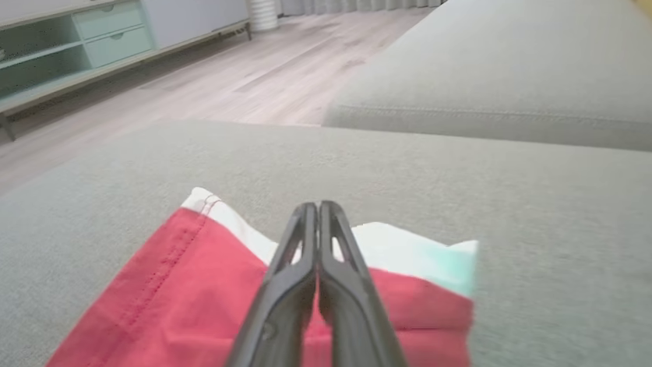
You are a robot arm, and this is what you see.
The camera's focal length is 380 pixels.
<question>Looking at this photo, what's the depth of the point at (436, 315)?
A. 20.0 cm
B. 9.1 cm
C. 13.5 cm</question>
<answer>C</answer>
